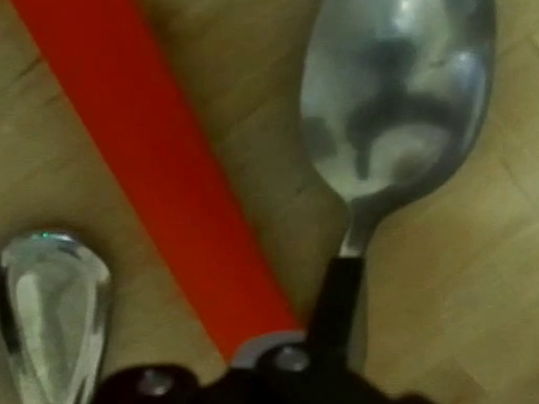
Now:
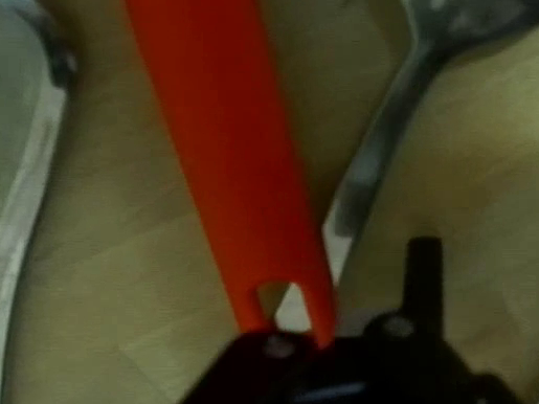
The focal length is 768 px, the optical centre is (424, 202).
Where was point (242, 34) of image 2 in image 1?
[229, 235]
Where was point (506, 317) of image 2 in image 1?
[471, 383]
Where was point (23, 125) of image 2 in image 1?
[79, 323]
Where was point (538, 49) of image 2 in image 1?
[448, 190]
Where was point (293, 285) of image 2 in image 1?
hidden
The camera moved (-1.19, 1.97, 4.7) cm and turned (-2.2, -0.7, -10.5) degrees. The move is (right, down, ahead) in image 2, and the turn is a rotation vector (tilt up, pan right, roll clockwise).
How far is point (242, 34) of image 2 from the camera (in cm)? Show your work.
In image 1: (229, 235)
Lens distortion: small
With the camera's turn undone = (229, 235) rotated by (2.2, 0.7, 10.5) degrees = (239, 170)
Disparity in y = 170 − 34 = 136 px
Pixels from centre = 170 − 202 = -32 px
Depth = (focal length × move down − pixels from centre × move ahead) / disparity = (768 × 1.97 − (-32) × 4.7) / 136 = (1512.96 − (-150.4)) / 136 = 1663.36 / 136 = 12.2 cm
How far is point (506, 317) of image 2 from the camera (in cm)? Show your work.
In image 1: (471, 383)
Lens distortion: small
With the camera's turn undone = (471, 383) rotated by (2.2, 0.7, 10.5) degrees = (449, 359)
Disparity in x = 449 − 506 = -57 px
Pixels from centre = 449 − 424 = 25 px
Depth = (focal length × move right − pixels from centre × move ahead) / disparity = (768 × (-1.19) − 25 × 4.7) / (-57) = (-913.92 − 117.5) / (-57) = -1031.42 / (-57) = 18.1 cm
